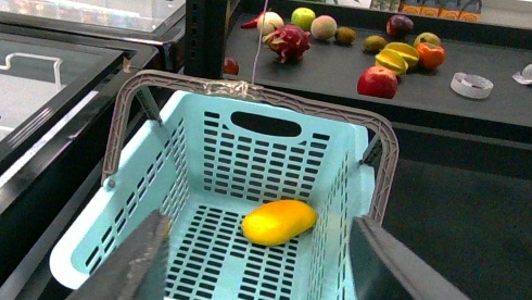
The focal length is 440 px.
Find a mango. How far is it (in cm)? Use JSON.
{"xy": [279, 221], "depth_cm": 64.7}
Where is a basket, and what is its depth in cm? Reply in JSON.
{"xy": [194, 162], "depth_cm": 71.9}
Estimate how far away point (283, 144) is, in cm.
66.7
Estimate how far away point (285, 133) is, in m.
0.67
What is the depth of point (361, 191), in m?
0.48
